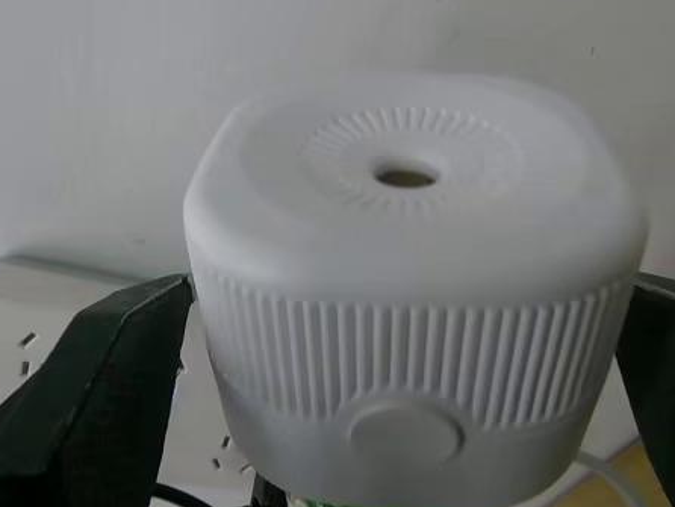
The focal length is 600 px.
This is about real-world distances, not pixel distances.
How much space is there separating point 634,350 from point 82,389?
7.2 centimetres

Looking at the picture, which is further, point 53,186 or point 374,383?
point 53,186

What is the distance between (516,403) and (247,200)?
4.0 cm

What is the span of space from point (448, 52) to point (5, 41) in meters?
0.161

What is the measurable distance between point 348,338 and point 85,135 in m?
0.204

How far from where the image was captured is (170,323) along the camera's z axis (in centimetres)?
8.4

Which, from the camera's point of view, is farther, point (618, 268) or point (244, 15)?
point (244, 15)

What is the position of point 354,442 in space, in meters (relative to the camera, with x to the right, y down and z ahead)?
(0.002, 0.023, 0.072)

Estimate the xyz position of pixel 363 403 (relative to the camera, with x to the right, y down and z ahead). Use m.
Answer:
(0.003, 0.017, 0.069)

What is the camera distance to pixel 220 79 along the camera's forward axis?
222mm

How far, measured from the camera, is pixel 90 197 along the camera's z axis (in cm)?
24.2

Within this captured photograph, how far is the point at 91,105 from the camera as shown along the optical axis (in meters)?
0.224

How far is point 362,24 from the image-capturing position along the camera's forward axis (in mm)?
213

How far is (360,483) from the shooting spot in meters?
0.077

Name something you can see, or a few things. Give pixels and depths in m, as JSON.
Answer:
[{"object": "heater", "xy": [413, 276], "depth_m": 0.062}]

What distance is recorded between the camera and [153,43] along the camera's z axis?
21.1 centimetres

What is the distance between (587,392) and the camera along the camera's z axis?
0.074m

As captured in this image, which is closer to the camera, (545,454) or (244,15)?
(545,454)
